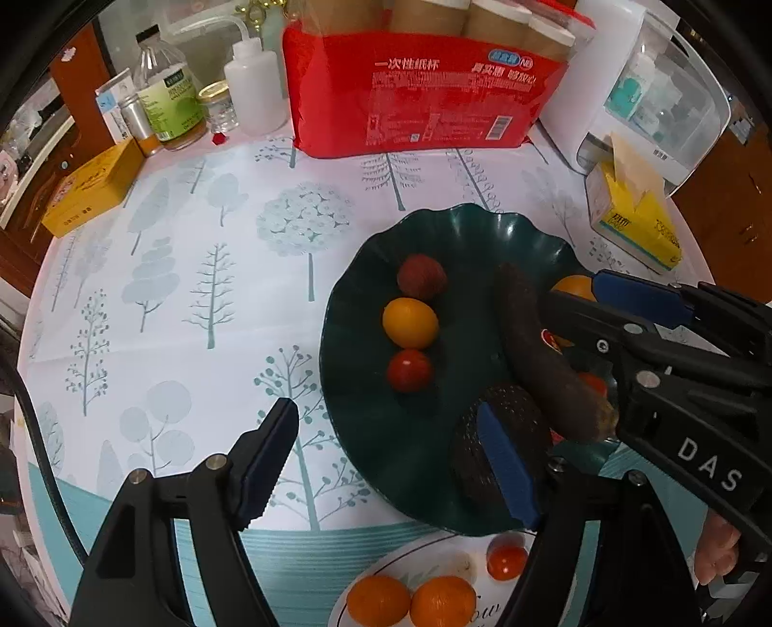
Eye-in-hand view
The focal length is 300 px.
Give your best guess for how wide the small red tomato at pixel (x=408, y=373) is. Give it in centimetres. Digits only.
2.7
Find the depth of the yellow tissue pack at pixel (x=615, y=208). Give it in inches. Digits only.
8.9
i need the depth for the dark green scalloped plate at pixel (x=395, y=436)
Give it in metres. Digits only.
0.174
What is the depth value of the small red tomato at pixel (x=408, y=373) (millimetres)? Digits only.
173
